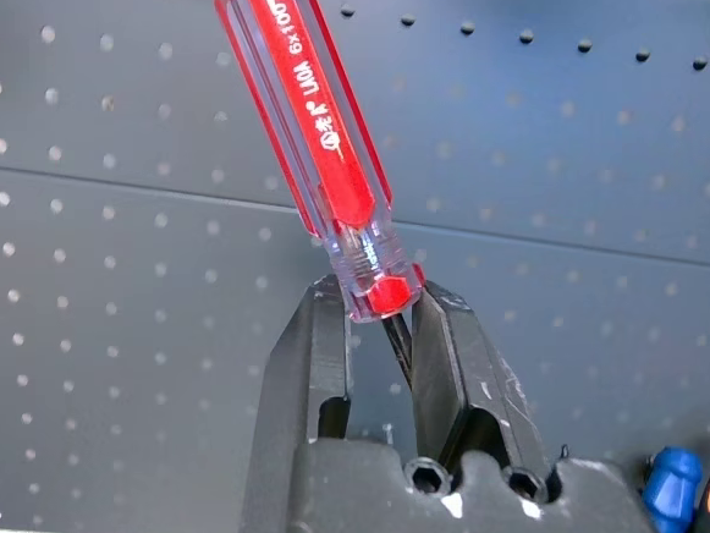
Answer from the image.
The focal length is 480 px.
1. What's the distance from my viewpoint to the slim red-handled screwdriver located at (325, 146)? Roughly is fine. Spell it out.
one hundred five millimetres
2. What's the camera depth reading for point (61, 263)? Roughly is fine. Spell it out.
two hundred twenty-nine millimetres
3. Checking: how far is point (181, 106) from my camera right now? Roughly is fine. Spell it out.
two hundred nine millimetres
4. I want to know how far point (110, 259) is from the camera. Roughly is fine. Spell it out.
two hundred twenty-eight millimetres
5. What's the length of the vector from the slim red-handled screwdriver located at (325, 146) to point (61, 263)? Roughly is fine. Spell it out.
one hundred eighty-five millimetres
